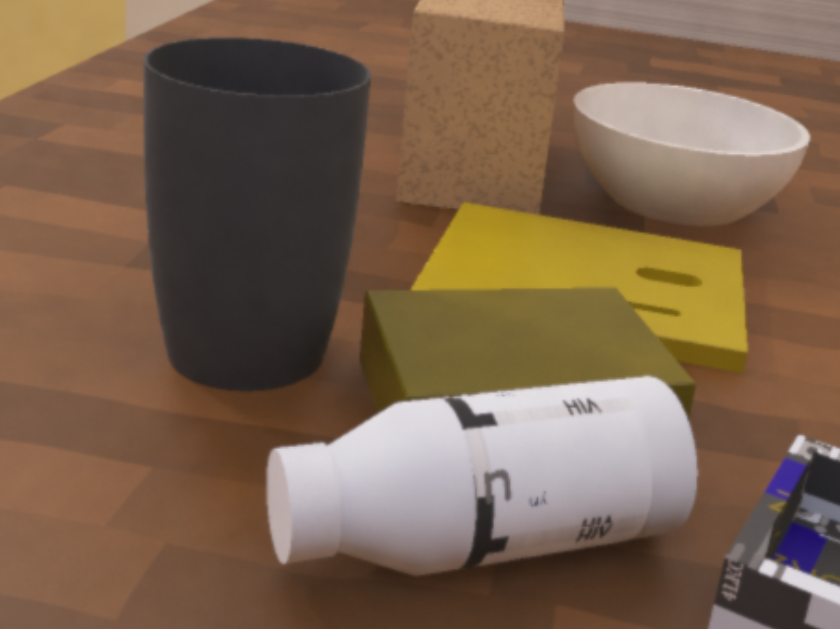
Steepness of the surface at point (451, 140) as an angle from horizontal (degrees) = 90
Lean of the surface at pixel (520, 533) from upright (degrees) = 7
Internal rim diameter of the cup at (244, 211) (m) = 0.072
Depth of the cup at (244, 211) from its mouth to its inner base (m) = 0.104
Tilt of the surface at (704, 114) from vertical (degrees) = 14
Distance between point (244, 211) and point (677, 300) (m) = 0.205
